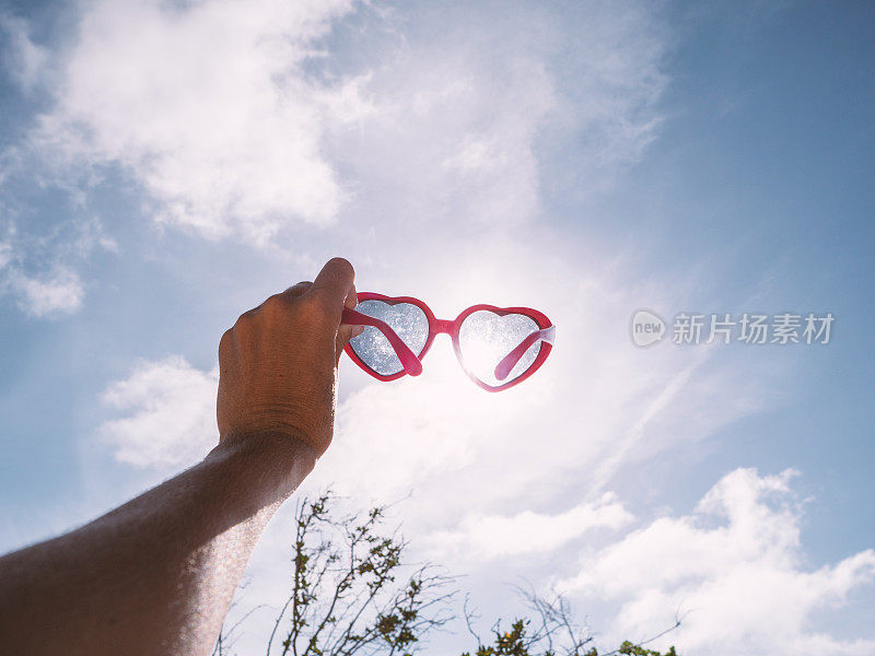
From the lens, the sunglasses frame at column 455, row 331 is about 45 cm away.
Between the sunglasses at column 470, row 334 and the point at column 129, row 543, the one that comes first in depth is the point at column 129, row 543.
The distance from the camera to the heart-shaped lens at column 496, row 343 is 45 cm.
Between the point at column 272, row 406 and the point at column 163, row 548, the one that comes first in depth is the point at column 163, row 548.
